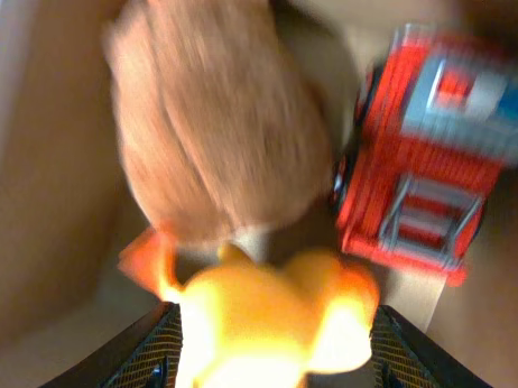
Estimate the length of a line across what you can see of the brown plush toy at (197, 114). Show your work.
Actual span ~ 6.9 cm
Edges: (121, 135), (308, 86)
Apparent span = sqrt((308 - 121)**2 + (135 - 86)**2) = 193 px
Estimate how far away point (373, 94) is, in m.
0.143
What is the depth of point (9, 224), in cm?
13.0
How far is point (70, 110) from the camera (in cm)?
14.1
